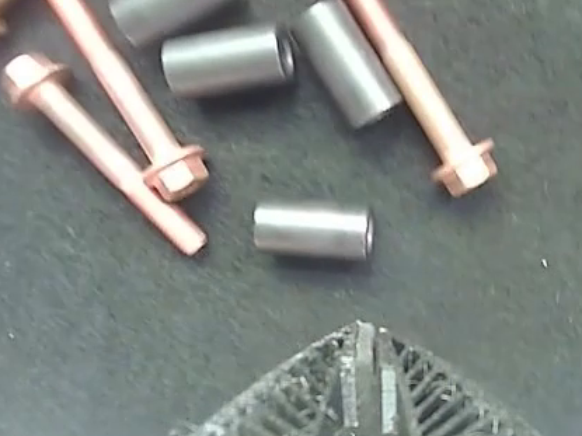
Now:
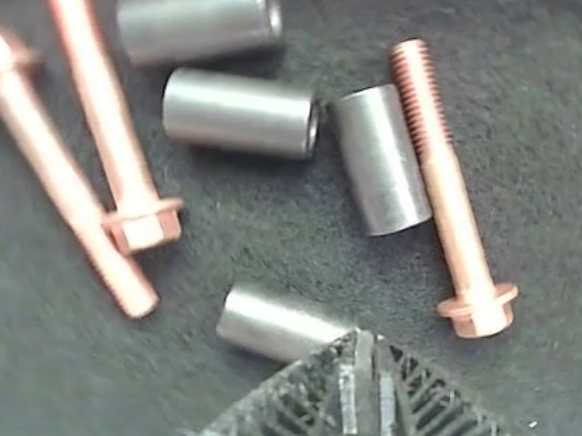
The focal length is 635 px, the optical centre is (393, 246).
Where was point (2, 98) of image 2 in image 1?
[45, 103]
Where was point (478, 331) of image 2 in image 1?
[467, 184]
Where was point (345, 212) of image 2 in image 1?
[334, 120]
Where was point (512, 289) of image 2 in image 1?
[486, 141]
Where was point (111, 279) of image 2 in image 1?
[165, 227]
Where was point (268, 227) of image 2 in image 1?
[277, 153]
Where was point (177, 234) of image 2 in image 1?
[205, 176]
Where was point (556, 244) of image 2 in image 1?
[519, 97]
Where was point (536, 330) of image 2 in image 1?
[524, 178]
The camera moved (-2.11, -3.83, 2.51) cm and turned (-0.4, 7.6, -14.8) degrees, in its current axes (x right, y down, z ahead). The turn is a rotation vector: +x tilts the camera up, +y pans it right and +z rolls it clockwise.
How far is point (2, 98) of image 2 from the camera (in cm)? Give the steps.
In image 1: (45, 103)
Lens distortion: small
Corrected for the turn = (45, 103) rotated by (0.4, -7.6, 14.8) degrees = (-19, -17)
Parallax in y = -17 - 98 = -115 px
Pixels from centre = -17 - 246 = -263 px
Depth = (focal length × move down - pixels from centre × move ahead) / parallax = (635 × (-3.83) - (-263) × 2.51) / (-115) = (-2432.05 - (-660.13)) / (-115) = -1771.92 / (-115) = 15.4 cm
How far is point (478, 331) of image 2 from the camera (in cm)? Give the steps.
In image 1: (467, 184)
Lens distortion: small
Corrected for the turn = (467, 184) rotated by (0.4, -7.6, 14.8) degrees = (397, 190)
Parallax in y = 190 - 331 = -141 px
Pixels from centre = 190 - 246 = -56 px
Depth = (focal length × move down - pixels from centre × move ahead) / parallax = (635 × (-3.83) - (-56) × 2.51) / (-141) = (-2432.05 - (-140.56)) / (-141) = -2291.49 / (-141) = 16.3 cm
